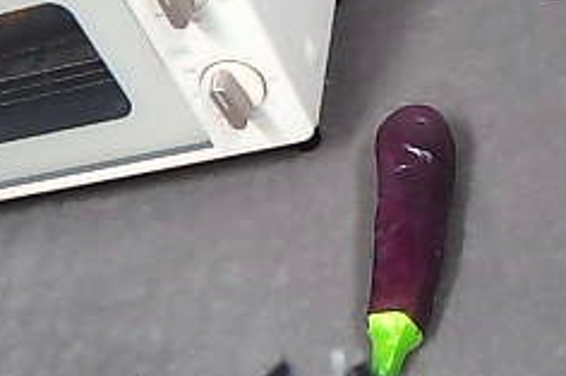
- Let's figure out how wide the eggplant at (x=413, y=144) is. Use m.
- 0.034 metres
